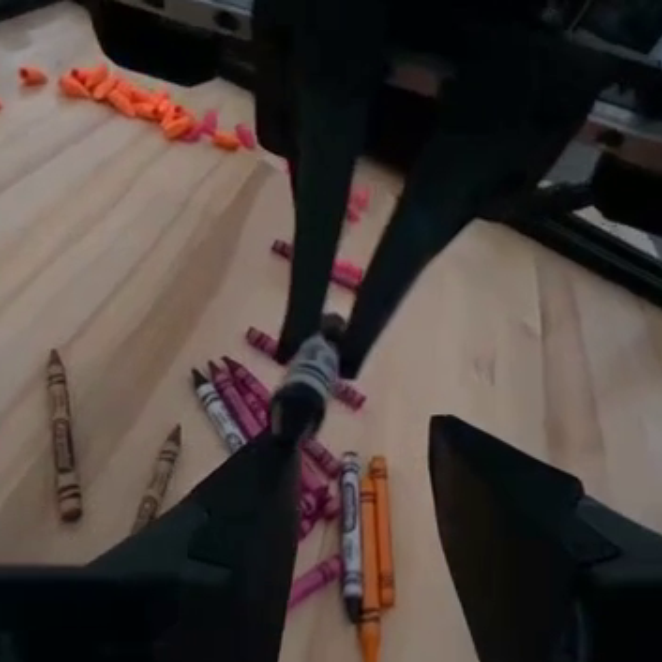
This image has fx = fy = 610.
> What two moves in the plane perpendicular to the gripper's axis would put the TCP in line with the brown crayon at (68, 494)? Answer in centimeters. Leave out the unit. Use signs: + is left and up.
(11.7, -9.1)
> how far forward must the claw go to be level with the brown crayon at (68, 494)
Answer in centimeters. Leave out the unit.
12.1
